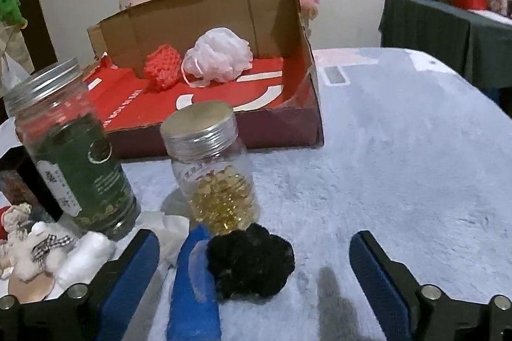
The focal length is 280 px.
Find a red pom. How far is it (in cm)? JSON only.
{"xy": [163, 65], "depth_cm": 38.0}
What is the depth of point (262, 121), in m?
0.212
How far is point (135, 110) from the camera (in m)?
0.355
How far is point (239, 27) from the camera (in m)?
0.410
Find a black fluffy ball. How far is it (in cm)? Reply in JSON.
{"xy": [253, 261], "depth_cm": 12.3}
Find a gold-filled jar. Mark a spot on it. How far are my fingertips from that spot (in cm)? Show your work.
Where the fingertips would meet: at (254, 235), depth: about 12.9 cm
Gold-filled jar: at (205, 149), depth: about 13.4 cm
Ahead = object depth - fingertip depth = 13.4 - 12.9 = 0.5 cm
Right of the fingertips: about -2.4 cm
Down from the fingertips: about -4.1 cm
Straight-line distance = sqrt(ahead^2 + right^2 + down^2) = sqrt(0.5^2 + (-2.4)^2 + (-4.1)^2) = 4.8 cm
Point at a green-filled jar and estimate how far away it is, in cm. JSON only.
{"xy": [62, 134], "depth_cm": 13.6}
